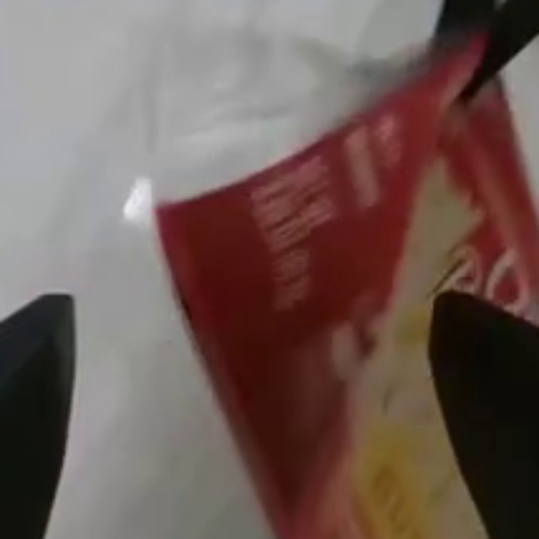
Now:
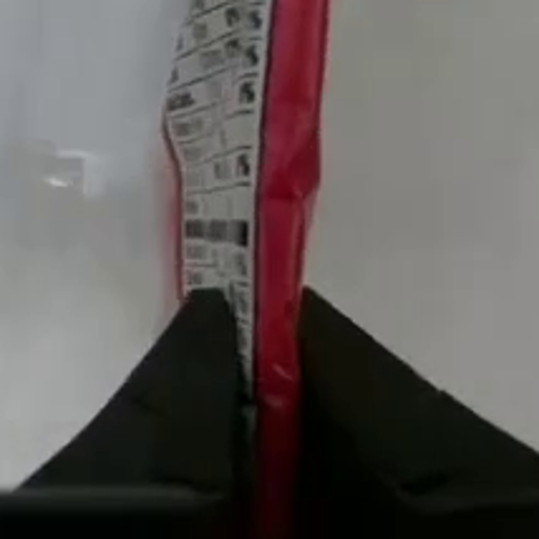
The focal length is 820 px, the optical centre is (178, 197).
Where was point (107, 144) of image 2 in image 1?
hidden
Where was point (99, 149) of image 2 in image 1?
hidden
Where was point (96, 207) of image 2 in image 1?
hidden
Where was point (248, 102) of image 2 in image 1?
moved
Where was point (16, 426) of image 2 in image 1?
hidden
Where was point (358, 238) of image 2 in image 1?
out of view
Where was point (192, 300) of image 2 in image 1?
on the gripper
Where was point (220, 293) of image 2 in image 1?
on the gripper
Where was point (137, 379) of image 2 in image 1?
on the gripper
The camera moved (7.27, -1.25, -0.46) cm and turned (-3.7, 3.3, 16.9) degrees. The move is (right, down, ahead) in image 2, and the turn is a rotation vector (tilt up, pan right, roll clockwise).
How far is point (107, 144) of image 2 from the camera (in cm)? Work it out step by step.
In image 1: hidden, so can't triangulate
Estimated depth ≈ 27.0 cm
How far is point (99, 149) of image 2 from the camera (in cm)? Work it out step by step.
In image 1: hidden, so can't triangulate
Estimated depth ≈ 26.9 cm
